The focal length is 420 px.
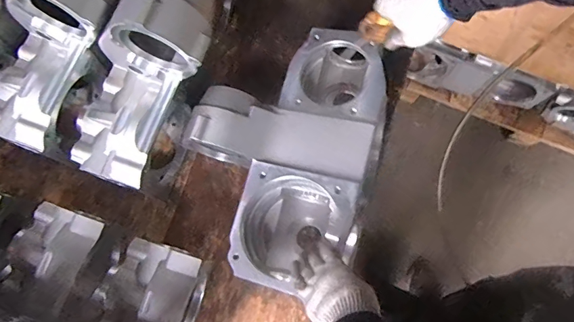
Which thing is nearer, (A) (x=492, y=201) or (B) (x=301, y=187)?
(B) (x=301, y=187)

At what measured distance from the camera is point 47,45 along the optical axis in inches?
28.56

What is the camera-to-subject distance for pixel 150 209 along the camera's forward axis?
0.844m

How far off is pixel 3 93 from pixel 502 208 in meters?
1.443

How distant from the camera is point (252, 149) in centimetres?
71.7

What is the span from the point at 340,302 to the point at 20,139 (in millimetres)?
553

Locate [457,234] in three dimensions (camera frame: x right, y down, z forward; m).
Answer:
(0.582, 0.251, 1.449)

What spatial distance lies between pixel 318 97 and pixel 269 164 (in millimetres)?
196

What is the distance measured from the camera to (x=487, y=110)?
129.0 cm

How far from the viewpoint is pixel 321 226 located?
0.805m

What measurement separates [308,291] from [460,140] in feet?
3.537

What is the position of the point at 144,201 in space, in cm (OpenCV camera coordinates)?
(-28.9, 8.3, 85.9)

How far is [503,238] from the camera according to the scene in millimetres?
1438

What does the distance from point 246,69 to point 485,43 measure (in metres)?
0.550

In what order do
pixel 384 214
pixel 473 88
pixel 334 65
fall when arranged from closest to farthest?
1. pixel 334 65
2. pixel 473 88
3. pixel 384 214

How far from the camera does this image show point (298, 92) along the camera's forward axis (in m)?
0.744

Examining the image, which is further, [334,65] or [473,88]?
[473,88]

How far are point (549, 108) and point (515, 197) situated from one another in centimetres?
35.3

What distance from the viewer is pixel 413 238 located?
143.7 centimetres

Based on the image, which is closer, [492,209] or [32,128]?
[32,128]

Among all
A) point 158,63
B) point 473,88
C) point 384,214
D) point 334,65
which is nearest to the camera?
point 158,63

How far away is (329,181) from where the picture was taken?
26.45 inches

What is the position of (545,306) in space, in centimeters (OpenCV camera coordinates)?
(28.9, 16.2, 47.4)
